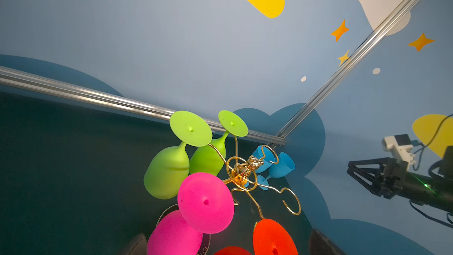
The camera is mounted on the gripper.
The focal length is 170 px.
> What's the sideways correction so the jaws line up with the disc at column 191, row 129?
56 millimeters to the left
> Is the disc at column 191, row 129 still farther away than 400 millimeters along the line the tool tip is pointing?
no
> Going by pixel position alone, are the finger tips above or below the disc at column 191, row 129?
below
